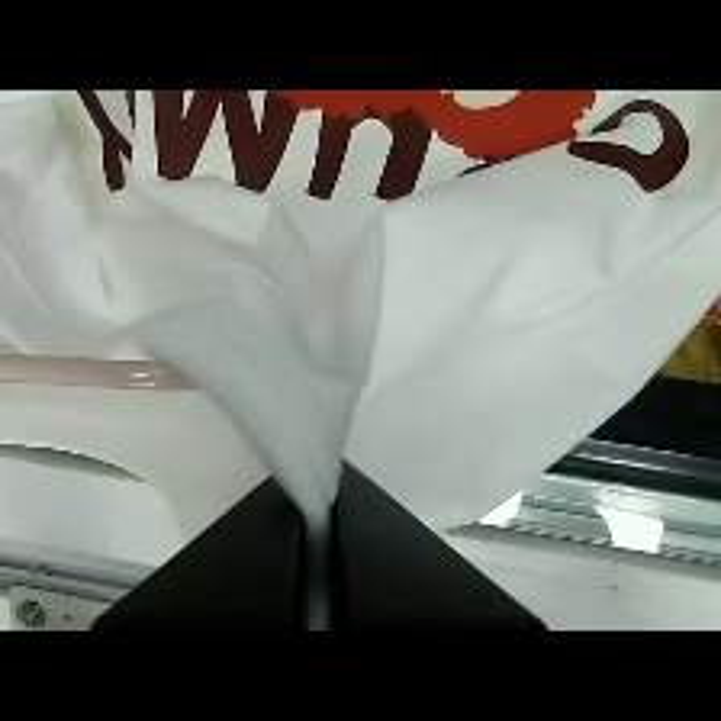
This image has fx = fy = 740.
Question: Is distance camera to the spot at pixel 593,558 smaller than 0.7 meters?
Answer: yes

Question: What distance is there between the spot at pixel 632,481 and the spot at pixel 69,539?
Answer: Best guess: 359 millimeters.

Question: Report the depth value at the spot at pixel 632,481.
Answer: 413 millimeters or so.

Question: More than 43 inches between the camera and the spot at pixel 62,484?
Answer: no

